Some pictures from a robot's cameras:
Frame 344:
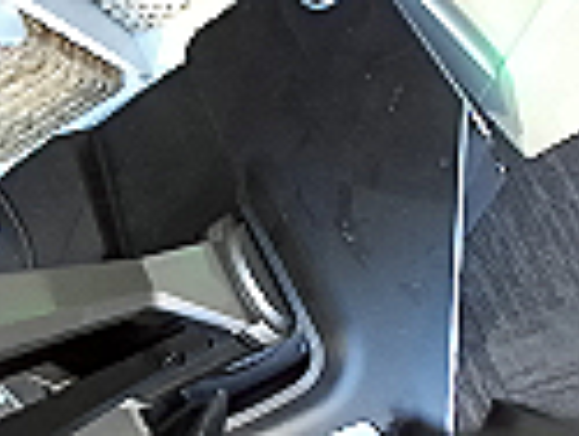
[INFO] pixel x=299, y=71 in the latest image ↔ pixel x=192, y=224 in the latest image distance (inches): 8
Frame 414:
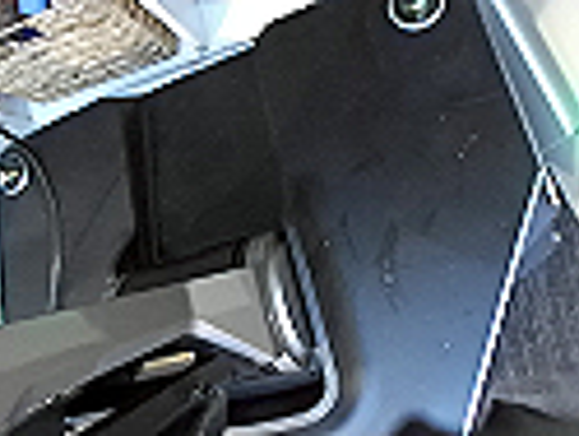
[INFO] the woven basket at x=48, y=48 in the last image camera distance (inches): 23
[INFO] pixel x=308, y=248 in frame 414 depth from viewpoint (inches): 16
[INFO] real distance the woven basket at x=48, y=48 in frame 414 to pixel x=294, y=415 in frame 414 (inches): 24
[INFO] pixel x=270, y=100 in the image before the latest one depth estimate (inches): 17
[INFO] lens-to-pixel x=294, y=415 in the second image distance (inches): 14
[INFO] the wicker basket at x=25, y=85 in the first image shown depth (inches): 24
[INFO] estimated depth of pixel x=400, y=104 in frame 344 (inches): 16
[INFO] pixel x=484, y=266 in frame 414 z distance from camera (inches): 14
